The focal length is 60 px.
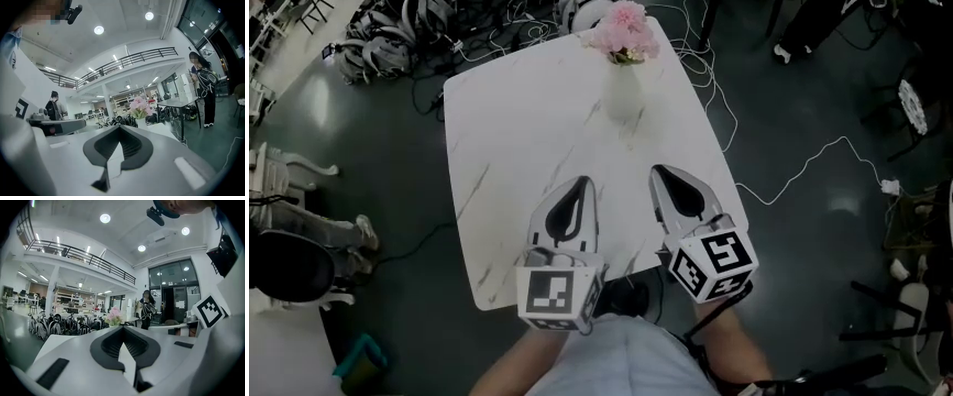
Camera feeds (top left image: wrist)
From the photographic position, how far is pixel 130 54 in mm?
3232

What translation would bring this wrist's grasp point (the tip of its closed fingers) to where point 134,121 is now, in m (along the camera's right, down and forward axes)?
(0.477, 0.840, 1.860)

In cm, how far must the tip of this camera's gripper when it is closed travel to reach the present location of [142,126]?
27.0

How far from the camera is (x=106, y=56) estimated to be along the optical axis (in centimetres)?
476.7

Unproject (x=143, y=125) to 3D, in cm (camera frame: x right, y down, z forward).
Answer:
(12.9, 17.1, 30.8)

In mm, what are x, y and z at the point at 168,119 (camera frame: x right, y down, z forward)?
(1721, 819, 1691)

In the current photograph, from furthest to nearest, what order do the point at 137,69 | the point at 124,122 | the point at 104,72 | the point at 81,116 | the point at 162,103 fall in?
the point at 81,116 → the point at 104,72 → the point at 137,69 → the point at 124,122 → the point at 162,103

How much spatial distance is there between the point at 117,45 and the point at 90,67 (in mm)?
3953

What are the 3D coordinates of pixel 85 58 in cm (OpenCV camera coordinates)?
(-283.9, -304.1, 357.3)

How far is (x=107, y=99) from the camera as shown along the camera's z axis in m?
3.095

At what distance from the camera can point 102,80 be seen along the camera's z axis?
125.07 inches

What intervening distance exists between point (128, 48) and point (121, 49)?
1.475m

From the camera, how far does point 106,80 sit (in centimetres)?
317.3

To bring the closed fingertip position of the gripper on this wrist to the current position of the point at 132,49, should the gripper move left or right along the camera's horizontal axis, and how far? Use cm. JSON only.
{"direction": "right", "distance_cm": 72.8}

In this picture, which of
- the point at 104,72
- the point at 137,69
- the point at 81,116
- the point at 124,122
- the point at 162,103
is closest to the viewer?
the point at 162,103

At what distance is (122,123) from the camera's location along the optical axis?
82.82 inches

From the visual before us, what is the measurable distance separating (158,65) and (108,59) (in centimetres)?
474.7

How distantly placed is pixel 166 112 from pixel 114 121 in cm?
215.5

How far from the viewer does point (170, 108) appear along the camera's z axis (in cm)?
182.1

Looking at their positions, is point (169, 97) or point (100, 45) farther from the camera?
point (169, 97)

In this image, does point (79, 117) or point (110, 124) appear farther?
point (79, 117)

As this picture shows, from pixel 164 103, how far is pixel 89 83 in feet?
12.951

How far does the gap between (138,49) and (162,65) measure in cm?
195.9

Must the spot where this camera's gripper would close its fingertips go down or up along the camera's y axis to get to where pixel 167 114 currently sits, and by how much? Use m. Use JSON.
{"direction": "down", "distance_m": 0.627}

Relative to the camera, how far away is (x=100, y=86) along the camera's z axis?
11.344 feet

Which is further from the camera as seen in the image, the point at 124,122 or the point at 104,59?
the point at 104,59

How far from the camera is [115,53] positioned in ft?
15.215
